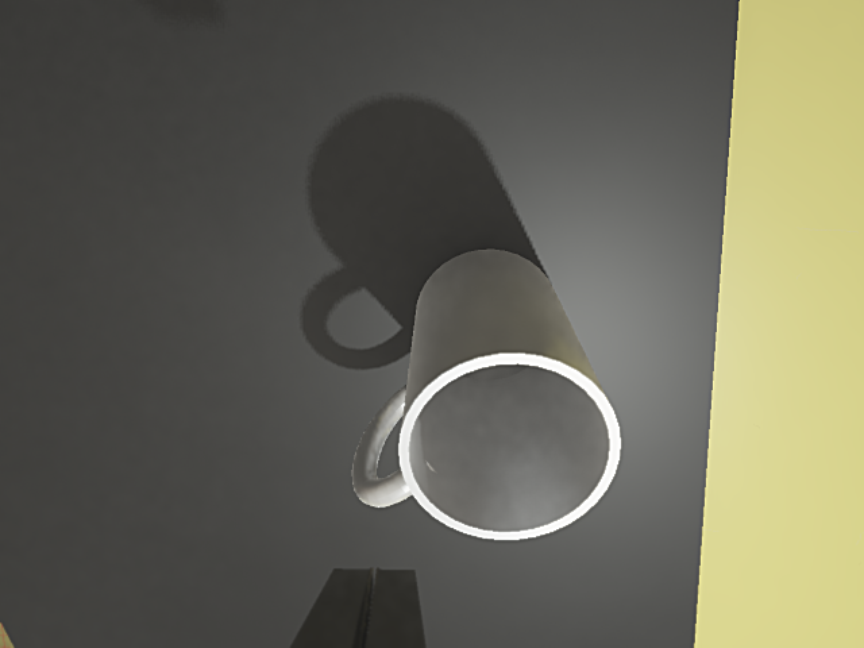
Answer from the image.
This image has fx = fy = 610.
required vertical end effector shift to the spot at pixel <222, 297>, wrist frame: 0.5 inches up.
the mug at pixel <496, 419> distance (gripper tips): 5.8 inches.
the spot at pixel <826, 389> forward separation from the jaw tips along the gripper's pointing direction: 7.0 inches.
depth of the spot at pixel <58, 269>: 11.1 inches.
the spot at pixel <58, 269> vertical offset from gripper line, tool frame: 1.1 inches up.
